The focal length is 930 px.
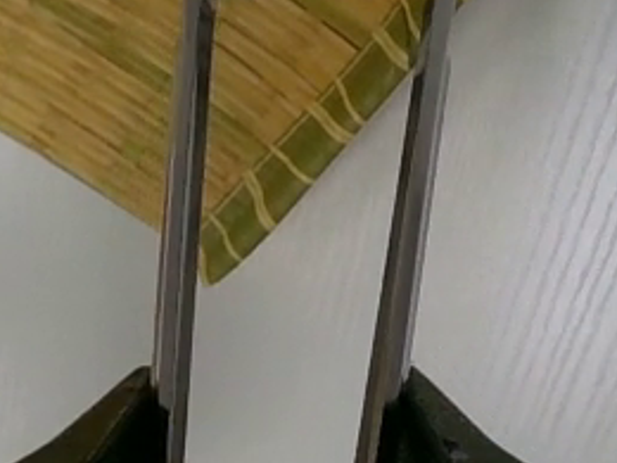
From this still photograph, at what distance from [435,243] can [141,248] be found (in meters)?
0.10

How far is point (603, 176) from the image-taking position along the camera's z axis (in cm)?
27.2

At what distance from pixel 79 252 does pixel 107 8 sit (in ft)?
0.31

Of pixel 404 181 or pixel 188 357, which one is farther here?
pixel 188 357

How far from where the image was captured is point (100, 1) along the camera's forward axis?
0.27 meters

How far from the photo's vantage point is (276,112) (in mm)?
264

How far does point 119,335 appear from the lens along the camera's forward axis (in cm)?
33.7

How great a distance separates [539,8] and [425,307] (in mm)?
99

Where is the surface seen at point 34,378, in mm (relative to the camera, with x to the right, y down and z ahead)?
(-105, 56, 354)

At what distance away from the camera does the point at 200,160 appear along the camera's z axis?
0.895 ft

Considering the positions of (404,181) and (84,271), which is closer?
(404,181)

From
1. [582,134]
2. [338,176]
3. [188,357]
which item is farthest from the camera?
[188,357]

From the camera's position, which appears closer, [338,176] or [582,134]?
[582,134]

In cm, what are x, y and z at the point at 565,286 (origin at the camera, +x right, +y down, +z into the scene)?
(7.9, 1.7, 28.7)

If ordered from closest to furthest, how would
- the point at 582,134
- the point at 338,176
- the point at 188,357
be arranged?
the point at 582,134
the point at 338,176
the point at 188,357

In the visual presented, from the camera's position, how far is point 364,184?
0.29 meters

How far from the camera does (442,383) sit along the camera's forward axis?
12.20 inches

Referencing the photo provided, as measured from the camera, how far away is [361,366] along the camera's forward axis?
0.32m

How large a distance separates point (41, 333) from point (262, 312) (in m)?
0.09

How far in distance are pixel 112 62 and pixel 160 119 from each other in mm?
22

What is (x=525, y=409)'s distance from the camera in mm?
306

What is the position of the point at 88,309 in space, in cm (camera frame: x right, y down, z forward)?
(-7.9, 2.8, 33.6)

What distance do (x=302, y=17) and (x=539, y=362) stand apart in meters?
0.13
